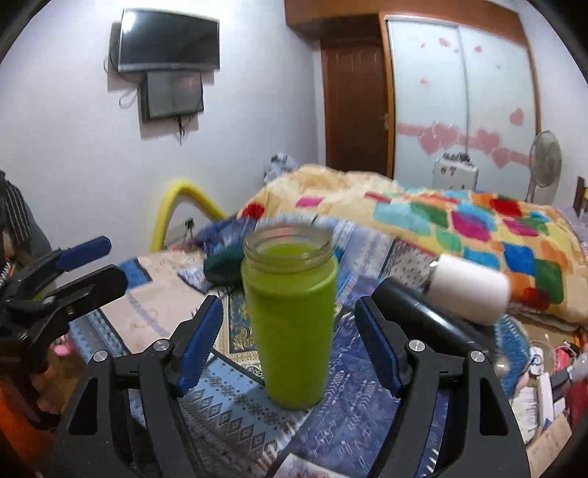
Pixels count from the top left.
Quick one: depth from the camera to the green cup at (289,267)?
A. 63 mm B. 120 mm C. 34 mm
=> B
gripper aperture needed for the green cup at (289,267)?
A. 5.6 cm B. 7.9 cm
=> A
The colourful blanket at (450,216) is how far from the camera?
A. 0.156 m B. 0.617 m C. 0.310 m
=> B
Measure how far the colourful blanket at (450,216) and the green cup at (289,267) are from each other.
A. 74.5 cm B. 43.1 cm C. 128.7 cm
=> A
